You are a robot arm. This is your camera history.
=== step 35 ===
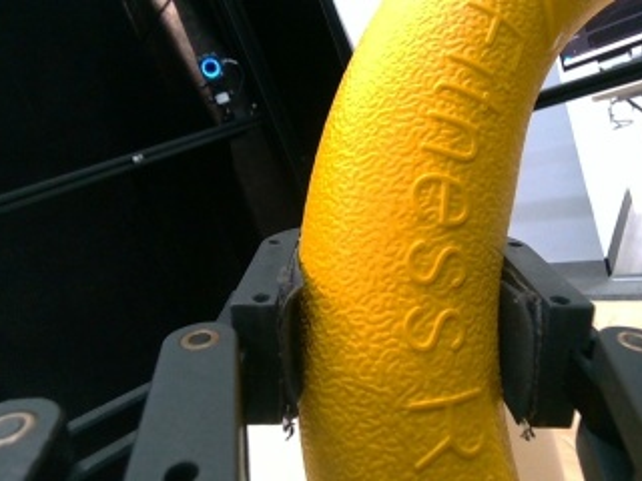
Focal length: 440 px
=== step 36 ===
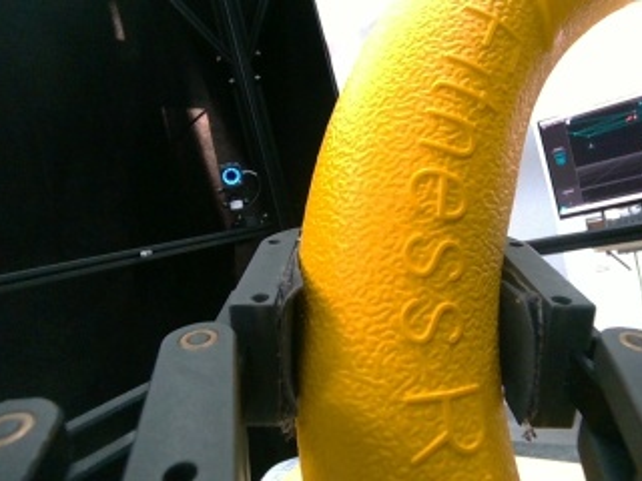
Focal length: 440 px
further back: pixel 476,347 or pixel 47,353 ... Pixel 47,353
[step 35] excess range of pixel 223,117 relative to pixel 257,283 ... 1389 mm
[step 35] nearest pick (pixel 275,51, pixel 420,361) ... Pixel 420,361
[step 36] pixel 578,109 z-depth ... 1384 mm
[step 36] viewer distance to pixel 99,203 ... 1203 mm
